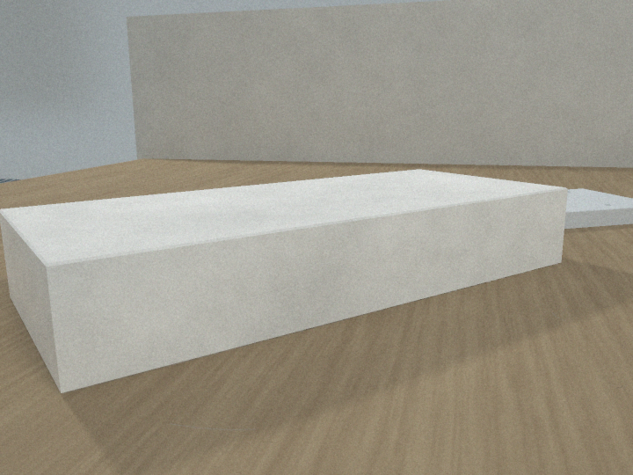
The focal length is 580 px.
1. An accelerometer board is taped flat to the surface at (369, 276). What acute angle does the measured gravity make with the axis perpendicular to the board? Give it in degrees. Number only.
90
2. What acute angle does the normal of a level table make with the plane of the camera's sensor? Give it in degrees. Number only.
13
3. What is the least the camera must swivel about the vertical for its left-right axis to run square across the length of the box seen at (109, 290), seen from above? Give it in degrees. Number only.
56
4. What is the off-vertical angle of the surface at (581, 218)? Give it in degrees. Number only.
0
